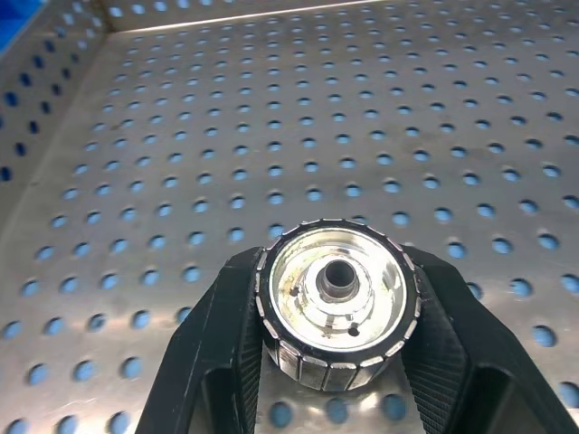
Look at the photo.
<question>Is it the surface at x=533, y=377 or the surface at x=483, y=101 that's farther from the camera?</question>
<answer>surface at x=483, y=101</answer>
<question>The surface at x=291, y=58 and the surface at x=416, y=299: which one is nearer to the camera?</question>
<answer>surface at x=416, y=299</answer>
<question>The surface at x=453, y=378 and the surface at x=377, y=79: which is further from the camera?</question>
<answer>surface at x=377, y=79</answer>
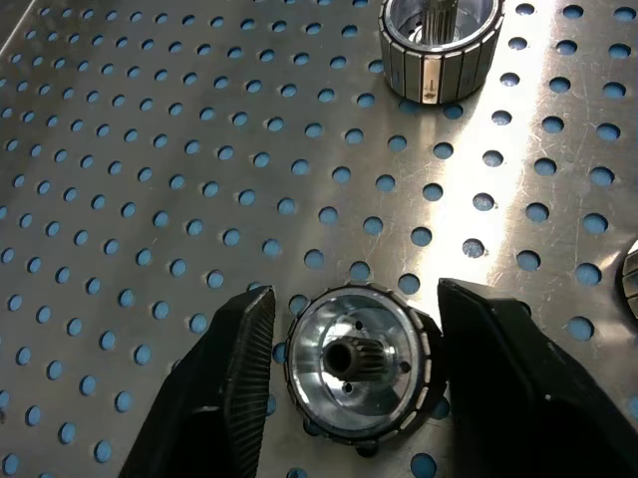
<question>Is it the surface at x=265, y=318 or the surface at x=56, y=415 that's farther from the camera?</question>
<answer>surface at x=56, y=415</answer>
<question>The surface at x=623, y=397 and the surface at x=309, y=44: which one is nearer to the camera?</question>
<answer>surface at x=623, y=397</answer>
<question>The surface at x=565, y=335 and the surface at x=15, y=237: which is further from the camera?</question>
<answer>surface at x=15, y=237</answer>
